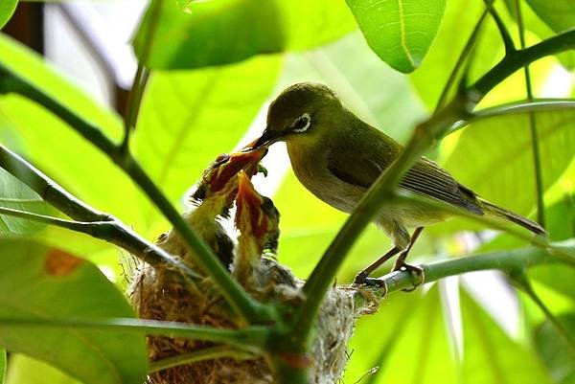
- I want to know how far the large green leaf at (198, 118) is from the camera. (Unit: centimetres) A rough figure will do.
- The depth is 45cm.
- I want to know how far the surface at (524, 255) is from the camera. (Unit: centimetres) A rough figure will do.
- The depth is 41cm.
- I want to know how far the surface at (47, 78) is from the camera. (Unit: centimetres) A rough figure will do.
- The depth is 48cm.
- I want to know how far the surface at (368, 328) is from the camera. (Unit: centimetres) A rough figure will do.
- The depth is 48cm.
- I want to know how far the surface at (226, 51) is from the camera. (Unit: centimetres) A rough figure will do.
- The depth is 41cm.
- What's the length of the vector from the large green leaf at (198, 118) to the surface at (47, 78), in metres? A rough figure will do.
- My estimate is 0.07m.
